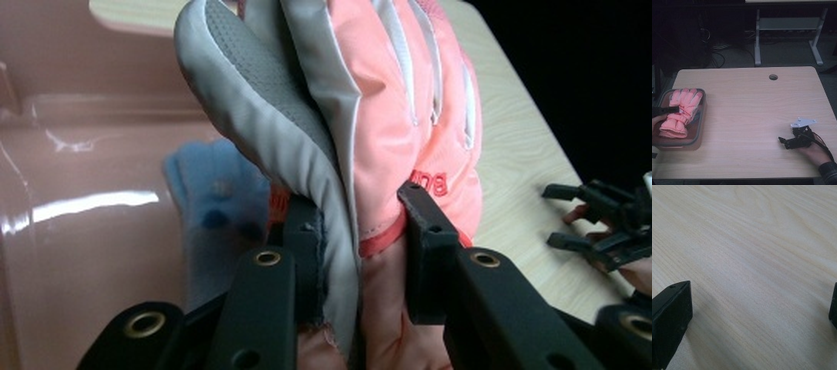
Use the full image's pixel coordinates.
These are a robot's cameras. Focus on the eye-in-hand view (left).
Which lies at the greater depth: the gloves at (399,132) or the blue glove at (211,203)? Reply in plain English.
Looking at the gloves at (399,132) and the blue glove at (211,203), the one further back is the blue glove.
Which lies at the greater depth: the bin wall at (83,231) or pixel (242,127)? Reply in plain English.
Looking at the bin wall at (83,231) and pixel (242,127), the one further back is the bin wall at (83,231).
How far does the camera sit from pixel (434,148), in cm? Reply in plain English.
Pixel (434,148) is at a depth of 9.9 centimeters.
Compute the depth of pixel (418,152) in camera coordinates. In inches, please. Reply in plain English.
In this image, the depth of pixel (418,152) is roughly 3.6 inches.
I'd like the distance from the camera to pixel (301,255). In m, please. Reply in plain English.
From where the picture was taken, pixel (301,255) is about 0.078 meters away.
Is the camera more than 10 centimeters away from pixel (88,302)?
Yes
